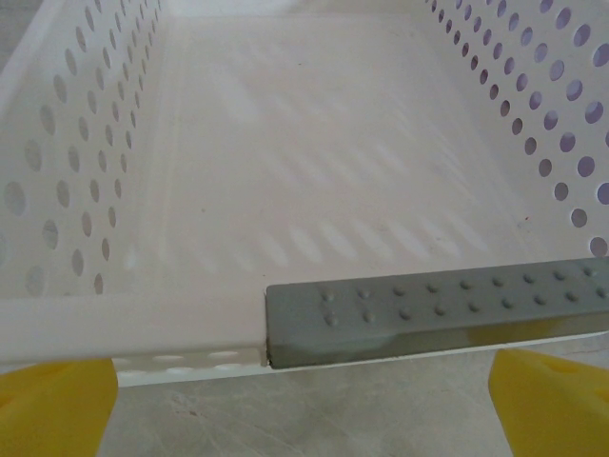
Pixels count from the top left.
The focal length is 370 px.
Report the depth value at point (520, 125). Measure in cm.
approximately 18.4 cm
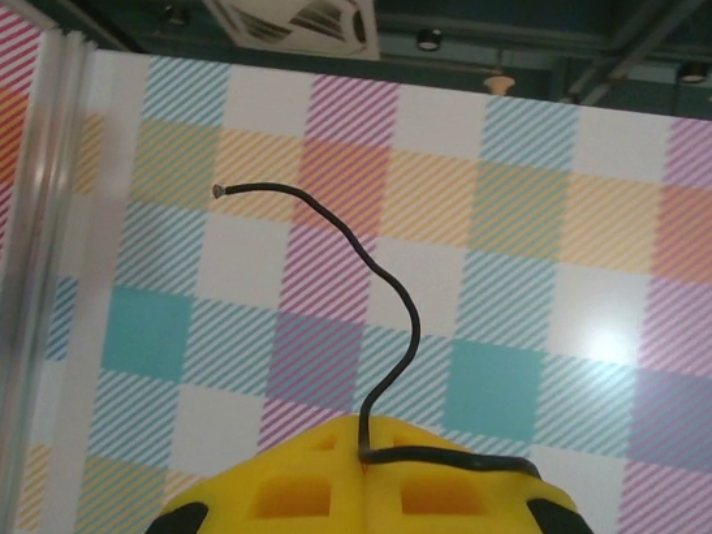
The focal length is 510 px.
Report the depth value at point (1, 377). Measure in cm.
approximately 50.5 cm
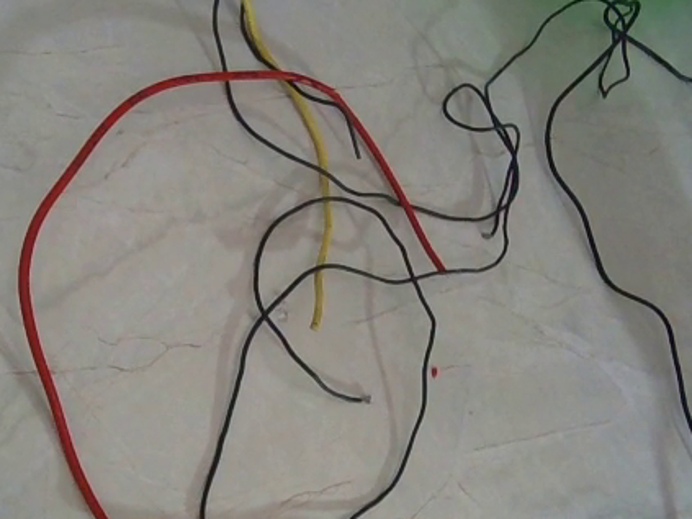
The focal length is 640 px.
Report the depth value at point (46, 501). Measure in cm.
approximately 18.3 cm
